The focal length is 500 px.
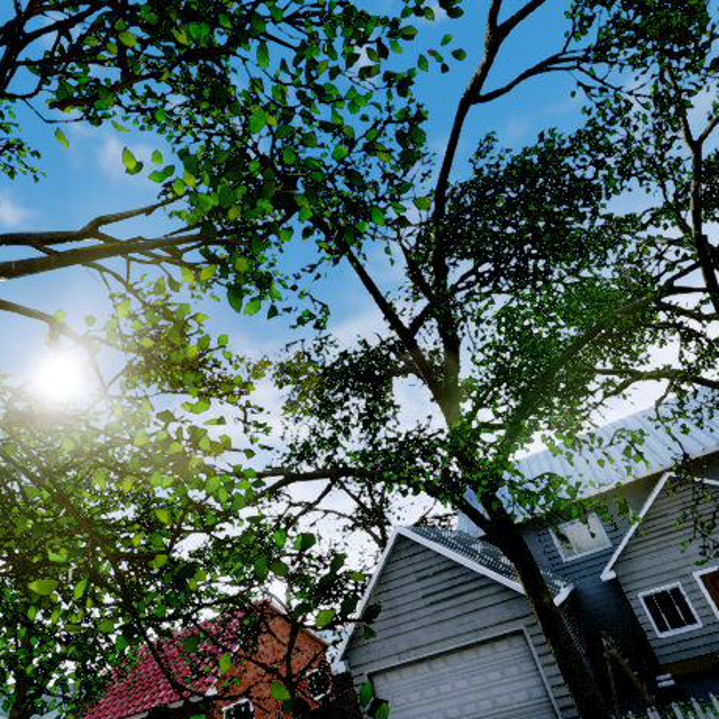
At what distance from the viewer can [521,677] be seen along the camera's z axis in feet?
43.3

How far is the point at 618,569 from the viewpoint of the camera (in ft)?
56.2

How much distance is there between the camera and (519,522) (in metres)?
21.4

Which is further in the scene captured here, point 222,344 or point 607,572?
point 607,572

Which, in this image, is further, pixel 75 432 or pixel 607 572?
pixel 607 572

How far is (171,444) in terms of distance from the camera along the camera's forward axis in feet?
11.6

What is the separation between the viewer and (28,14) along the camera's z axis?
11.3 ft

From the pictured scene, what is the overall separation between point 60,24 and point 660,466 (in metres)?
22.3

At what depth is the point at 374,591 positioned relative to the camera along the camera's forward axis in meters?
15.5

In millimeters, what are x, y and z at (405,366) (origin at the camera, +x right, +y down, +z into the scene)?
(1239, 233, 13639)

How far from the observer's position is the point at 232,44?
377cm

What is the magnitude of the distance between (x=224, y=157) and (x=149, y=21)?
95 centimetres

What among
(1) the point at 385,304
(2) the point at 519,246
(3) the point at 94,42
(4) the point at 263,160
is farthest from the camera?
(1) the point at 385,304

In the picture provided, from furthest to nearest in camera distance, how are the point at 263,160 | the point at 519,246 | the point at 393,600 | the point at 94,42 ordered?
1. the point at 393,600
2. the point at 519,246
3. the point at 94,42
4. the point at 263,160

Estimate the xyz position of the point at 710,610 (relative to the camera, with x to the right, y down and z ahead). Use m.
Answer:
(11.12, 8.01, 15.75)

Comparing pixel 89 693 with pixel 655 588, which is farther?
pixel 655 588

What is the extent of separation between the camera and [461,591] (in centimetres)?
1442

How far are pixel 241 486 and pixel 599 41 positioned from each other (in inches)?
351

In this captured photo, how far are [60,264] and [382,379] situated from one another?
10.0 m

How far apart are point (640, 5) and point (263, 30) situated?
30.2ft

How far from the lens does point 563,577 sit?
66.6ft

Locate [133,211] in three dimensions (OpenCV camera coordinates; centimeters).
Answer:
(-393, -254, 874)

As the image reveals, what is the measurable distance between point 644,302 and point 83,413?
33.4 ft
